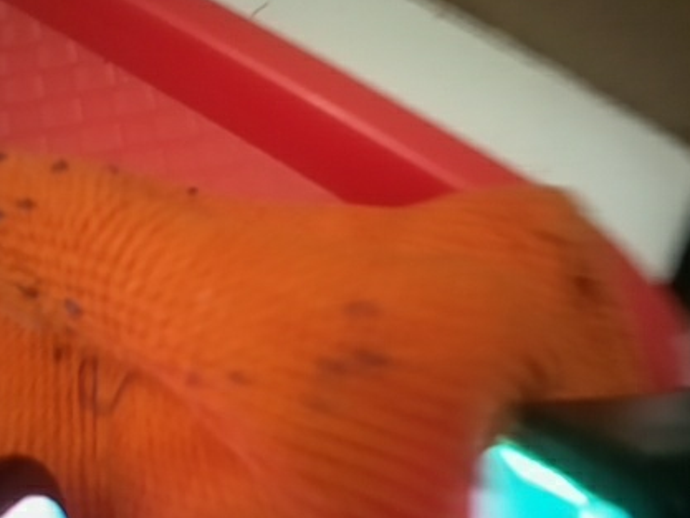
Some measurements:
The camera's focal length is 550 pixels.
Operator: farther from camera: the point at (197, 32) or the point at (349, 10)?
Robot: The point at (349, 10) is further.
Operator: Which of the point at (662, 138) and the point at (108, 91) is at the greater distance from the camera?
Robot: I'd go with the point at (662, 138).
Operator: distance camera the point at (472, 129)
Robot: Around 142 mm.
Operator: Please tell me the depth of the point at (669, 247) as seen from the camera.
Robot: Close to 139 mm.
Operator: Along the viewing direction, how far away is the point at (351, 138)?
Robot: Maybe 110 mm.
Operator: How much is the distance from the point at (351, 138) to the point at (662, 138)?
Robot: 92 mm
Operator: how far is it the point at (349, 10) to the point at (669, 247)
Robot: I get 100 mm.
